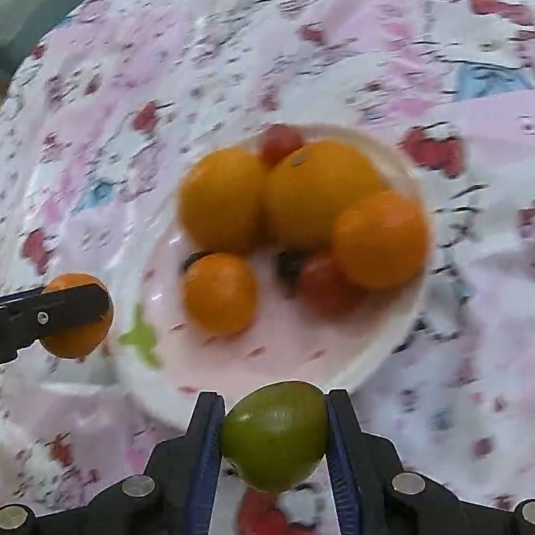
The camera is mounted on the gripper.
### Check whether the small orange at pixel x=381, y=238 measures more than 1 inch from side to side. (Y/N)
Y

